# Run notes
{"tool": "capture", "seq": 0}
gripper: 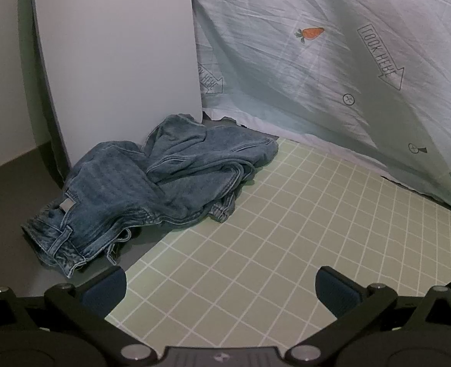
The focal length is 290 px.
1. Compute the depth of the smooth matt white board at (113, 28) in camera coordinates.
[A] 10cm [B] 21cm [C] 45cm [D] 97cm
[C] 45cm
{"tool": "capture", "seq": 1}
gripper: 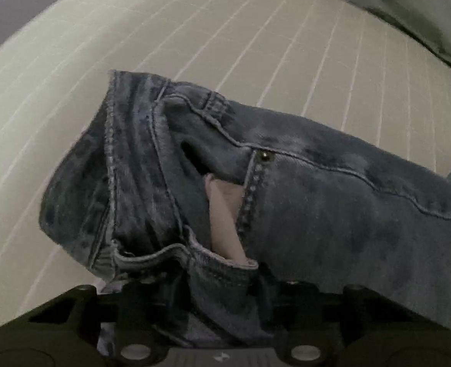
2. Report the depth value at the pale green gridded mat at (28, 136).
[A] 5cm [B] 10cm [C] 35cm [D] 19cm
[D] 19cm
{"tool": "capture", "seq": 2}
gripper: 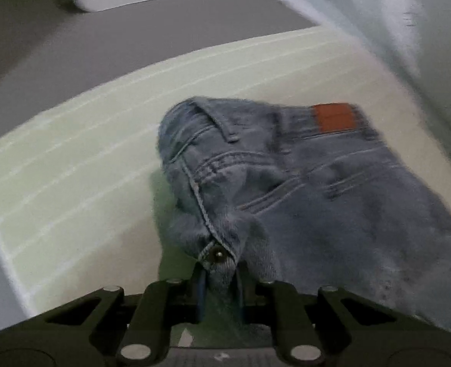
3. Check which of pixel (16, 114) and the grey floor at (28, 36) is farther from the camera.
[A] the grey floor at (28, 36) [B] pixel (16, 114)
[A] the grey floor at (28, 36)
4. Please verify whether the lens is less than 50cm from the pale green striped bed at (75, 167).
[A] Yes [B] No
[A] Yes
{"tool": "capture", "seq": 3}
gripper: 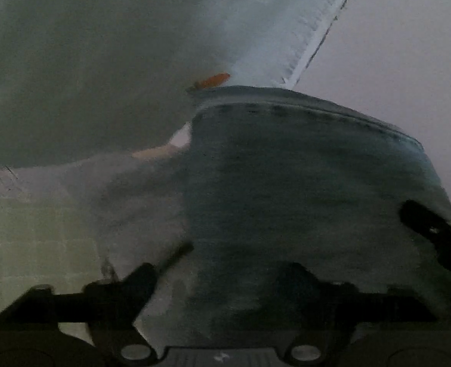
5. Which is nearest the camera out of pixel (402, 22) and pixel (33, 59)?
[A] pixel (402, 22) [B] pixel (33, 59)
[A] pixel (402, 22)
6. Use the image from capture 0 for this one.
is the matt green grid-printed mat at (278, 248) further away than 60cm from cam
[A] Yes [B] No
[B] No
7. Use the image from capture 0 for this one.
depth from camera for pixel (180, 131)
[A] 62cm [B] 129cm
[A] 62cm
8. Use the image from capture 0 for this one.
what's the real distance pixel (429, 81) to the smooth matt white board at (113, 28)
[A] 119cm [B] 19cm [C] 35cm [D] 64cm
[D] 64cm
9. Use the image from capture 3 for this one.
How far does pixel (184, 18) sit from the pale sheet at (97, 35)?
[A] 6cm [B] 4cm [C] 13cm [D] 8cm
[C] 13cm
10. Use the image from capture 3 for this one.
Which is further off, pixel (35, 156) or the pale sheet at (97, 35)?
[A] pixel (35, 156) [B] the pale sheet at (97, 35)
[A] pixel (35, 156)
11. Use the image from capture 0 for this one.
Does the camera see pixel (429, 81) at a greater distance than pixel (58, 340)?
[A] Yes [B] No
[A] Yes
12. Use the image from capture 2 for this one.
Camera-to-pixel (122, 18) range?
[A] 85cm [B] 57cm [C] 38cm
[C] 38cm
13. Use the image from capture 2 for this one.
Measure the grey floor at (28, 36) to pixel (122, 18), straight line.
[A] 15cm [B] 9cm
[A] 15cm
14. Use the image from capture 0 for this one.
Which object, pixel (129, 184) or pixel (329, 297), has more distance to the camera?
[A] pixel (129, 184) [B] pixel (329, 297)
[A] pixel (129, 184)
